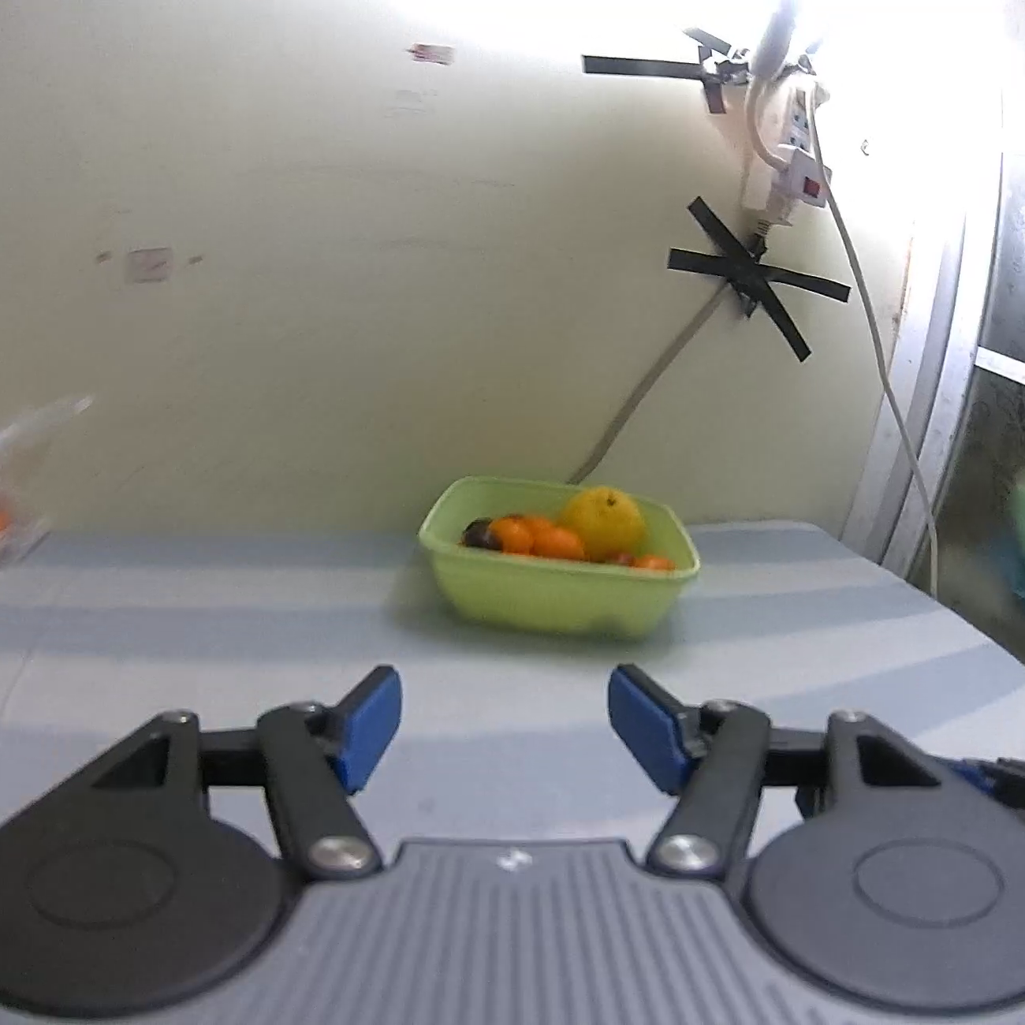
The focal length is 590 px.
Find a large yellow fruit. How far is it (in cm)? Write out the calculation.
Position in the image: (607, 517)
Opposite edges: (582, 492), (630, 553)
Apparent span = sqrt((630 - 582)^2 + (553 - 492)^2) = 78 px
True span: about 5.7 cm
Depth = focal length * true span / apparent span = 590 * 5.7 / 78 = 43.1 cm
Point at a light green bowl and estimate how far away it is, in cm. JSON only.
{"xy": [549, 596], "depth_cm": 34.0}
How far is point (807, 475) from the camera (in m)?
0.61
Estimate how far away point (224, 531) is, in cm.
44.2
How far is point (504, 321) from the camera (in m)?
0.44
